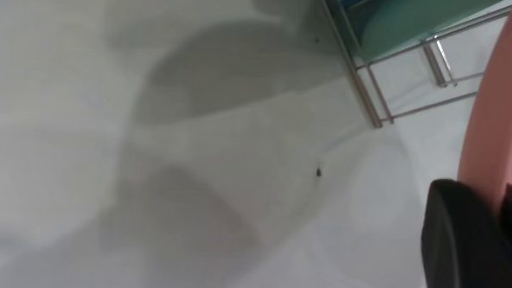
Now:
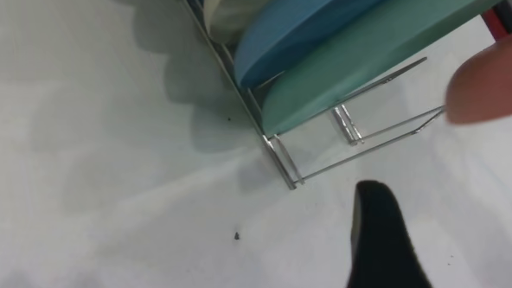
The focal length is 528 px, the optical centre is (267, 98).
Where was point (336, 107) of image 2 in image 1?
[430, 43]
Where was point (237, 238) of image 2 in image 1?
[318, 175]
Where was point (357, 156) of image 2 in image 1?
[446, 102]
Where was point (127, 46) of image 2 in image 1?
out of view
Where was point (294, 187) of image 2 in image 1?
[380, 125]
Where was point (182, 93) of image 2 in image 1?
[270, 4]
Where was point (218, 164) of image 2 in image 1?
[302, 90]
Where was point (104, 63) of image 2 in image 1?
out of view
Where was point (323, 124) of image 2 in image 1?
[413, 60]
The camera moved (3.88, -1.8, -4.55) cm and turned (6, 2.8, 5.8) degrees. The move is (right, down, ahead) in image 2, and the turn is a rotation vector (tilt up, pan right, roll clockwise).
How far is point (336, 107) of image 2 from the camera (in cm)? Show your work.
In image 1: (430, 43)
Lens distortion: small
Corrected for the turn = (430, 43) rotated by (-6, -2.8, -5.8) degrees = (398, 84)
Shift in x = 398 - 336 = 62 px
Pixels from centre = 398 - 267 = 131 px
Depth = (focal length × move right - pixels from centre × move ahead) / shift = (528 × 3.88 - 131 × (-4.55)) / 62 = (2048.64 - (-596.05)) / 62 = 2644.69 / 62 = 42.7 cm
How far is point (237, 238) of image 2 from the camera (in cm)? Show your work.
In image 1: (318, 175)
Lens distortion: small
Corrected for the turn = (318, 175) rotated by (-6, -2.8, -5.8) degrees = (303, 228)
Shift in x = 303 - 237 = 66 px
Pixels from centre = 303 - 267 = 36 px
Depth = (focal length × move right - pixels from centre × move ahead) / shift = (528 × 3.88 - 36 × (-4.55)) / 66 = (2048.64 - (-163.8)) / 66 = 2212.44 / 66 = 33.5 cm
